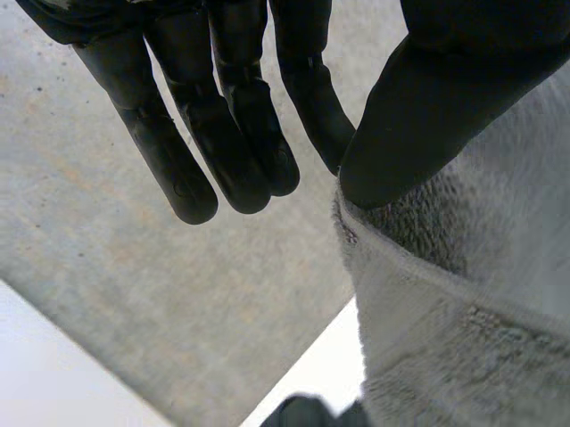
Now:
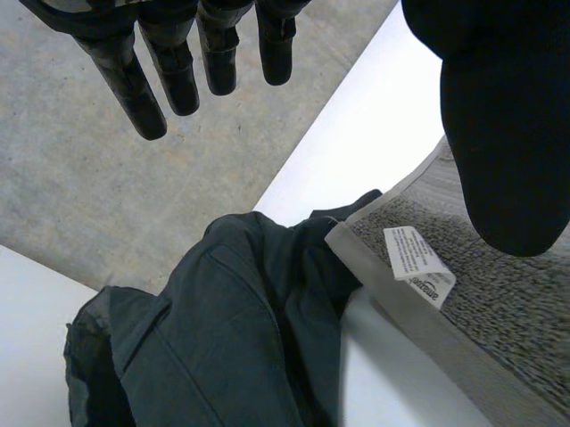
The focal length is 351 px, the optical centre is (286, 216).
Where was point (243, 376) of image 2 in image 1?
out of view
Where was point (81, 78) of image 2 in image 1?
[191, 248]
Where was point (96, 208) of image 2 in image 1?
[177, 344]
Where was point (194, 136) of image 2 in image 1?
[262, 297]
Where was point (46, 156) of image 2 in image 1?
[153, 300]
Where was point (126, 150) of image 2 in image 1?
[210, 302]
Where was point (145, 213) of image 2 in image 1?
[213, 353]
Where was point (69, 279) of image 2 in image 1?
[143, 402]
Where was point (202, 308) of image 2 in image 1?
out of view
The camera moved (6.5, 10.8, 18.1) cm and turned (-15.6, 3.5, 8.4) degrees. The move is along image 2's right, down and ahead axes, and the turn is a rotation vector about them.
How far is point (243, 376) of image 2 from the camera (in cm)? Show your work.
Same point in image 1: out of view, so can't triangulate
Estimated depth ≈ 17.3 cm
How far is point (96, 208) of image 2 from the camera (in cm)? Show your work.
Same point in image 1: (177, 344)
Lens distortion: small
With the camera's turn undone = (177, 344) rotated by (15.6, -3.5, -8.4) degrees = (173, 260)
Shift in x = 173 - 96 = 77 px
Pixels from centre = 173 - 286 = -113 px
Depth = (focal length * move right - pixels from centre * move ahead) / shift = (351 * 6.5 - (-113) * 18.1) / 77 = (2281.5 - (-2045.3)) / 77 = 4326.8 / 77 = 56.2 cm
